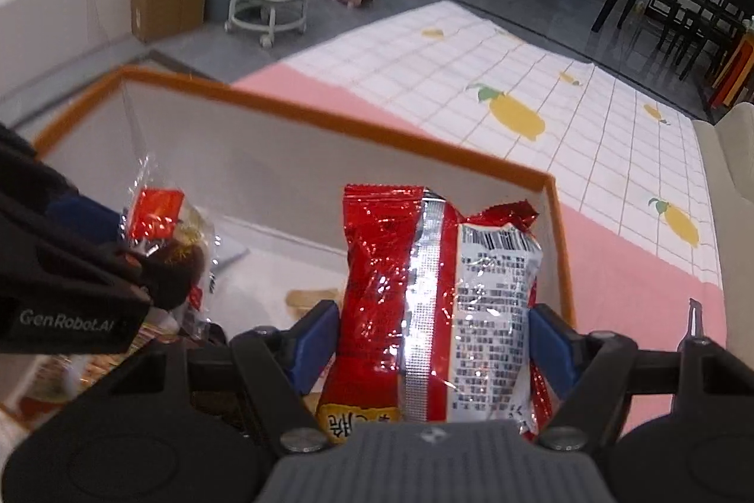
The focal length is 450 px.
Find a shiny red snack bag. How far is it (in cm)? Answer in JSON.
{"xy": [440, 287], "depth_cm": 13.8}
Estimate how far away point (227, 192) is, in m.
0.29
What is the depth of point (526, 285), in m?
0.14
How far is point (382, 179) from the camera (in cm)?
26.9
